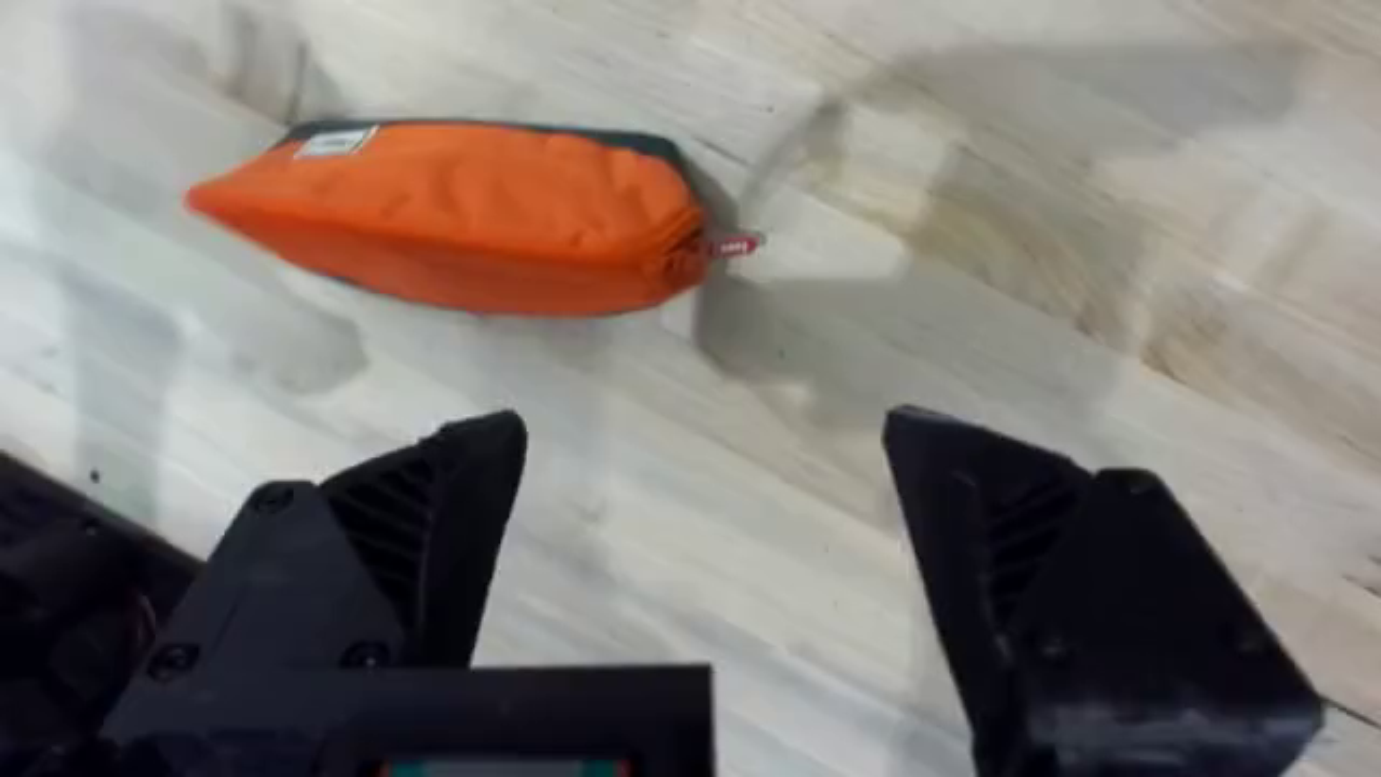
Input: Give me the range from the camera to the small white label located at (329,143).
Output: It's about 36.2 centimetres away.
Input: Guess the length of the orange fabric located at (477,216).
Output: 21.9 centimetres or so.
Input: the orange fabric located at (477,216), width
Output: Probably around 8.1 centimetres.
